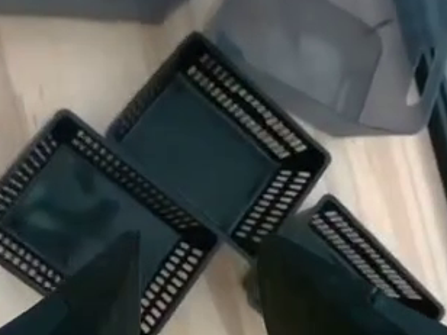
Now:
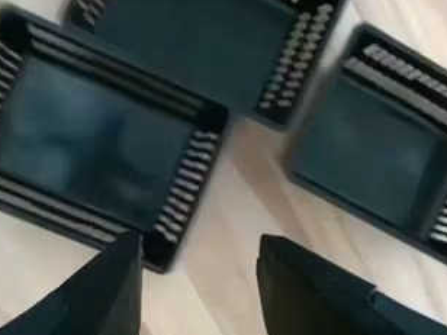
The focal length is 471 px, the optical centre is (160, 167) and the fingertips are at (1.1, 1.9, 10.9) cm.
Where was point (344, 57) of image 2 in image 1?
[311, 214]
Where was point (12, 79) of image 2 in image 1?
[44, 161]
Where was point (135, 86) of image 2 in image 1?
[144, 194]
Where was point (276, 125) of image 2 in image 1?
[246, 254]
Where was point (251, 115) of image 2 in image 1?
[228, 241]
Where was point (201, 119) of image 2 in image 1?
[187, 232]
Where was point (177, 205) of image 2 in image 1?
[155, 302]
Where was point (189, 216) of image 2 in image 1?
[164, 314]
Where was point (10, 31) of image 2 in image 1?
[61, 129]
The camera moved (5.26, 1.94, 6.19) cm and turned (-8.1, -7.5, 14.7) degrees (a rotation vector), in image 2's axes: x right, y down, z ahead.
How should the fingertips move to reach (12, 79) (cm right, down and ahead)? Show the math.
Same point in image 1: (44, 161)
Lens distortion: small
Without the rotation = (44, 161) rotated by (8.1, 7.5, -14.7) degrees = (100, 117)
Parallax in x = 100 − 12 = 88 px
Pixels from centre = 100 − 160 = -60 px
Depth = (focal length × move right − pixels from centre × move ahead) / parallax = (471 × 5.26 − (-60) × 6.19) / 88 = (2477.46 − (-371.4)) / 88 = 2848.86 / 88 = 32.4 cm
Right of the camera = (x − centre x) × depth / focal length = (12 − 160) × 32.4 / 471 = -10.2 cm
Down from the camera = (y − centre y) × depth / focal length = (79 − 167) × 32.4 / 471 = -6.1 cm
From the fingertips = (right, down, depth) − fingertips = (-10.2, -6.1, 32.4) − (1.1, 1.9, 10.9) = (-11.3, -8.0, 21.5) cm
Between the fingers? no
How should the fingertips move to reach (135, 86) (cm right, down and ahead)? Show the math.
Same point in image 1: (144, 194)
Lens distortion: small
Without the rotation = (144, 194) rotated by (8.1, 7.5, -14.7) degrees = (204, 123)
Parallax in x = 204 − 135 = 69 px
Pixels from centre = 204 − 160 = 44 px
Depth = (focal length × move right − pixels from centre × move ahead) / parallax = (471 × 5.26 − 44 × 6.19) / 69 = (2477.46 − 272.36) / 69 = 2205.1 / 69 = 32.0 cm
Right of the camera = (x − centre x) × depth / focal length = (135 − 160) × 32.0 / 471 = -1.7 cm
Down from the camera = (y − centre y) × depth / focal length = (86 − 167) × 32.0 / 471 = -5.5 cm
From the fingertips = (right, down, depth) − fingertips = (-1.7, -5.5, 32.0) − (1.1, 1.9, 10.9) = (-2.8, -7.4, 21.1) cm
Between the fingers? no
